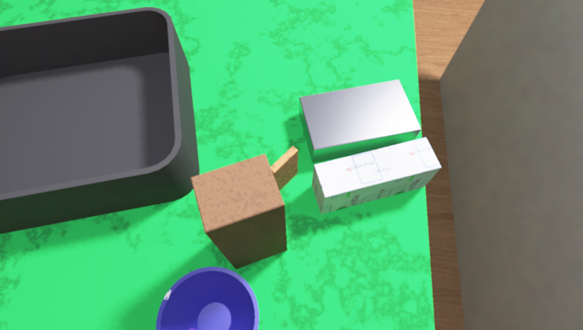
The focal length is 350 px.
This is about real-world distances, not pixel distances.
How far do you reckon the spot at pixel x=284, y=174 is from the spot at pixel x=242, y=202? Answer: 12.9 cm
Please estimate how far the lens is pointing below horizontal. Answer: 64 deg
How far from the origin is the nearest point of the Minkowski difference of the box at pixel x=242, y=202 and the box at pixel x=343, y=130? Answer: 7.2 cm
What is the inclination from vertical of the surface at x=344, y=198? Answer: 0 deg
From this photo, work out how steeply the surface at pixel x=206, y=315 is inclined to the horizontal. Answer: 0 deg
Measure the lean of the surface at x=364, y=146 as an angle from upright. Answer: 0 deg
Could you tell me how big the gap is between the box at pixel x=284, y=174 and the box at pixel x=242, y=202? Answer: 2.2 cm
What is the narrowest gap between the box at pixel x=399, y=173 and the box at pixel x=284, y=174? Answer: 2.0 cm
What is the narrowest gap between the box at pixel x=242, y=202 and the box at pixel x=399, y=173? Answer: 4.6 cm
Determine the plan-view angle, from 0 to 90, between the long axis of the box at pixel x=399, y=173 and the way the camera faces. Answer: 75 deg
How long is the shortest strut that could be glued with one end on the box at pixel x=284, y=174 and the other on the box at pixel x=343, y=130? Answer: 2.1 cm
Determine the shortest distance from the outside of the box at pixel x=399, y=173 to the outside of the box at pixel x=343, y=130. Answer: 1.9 cm
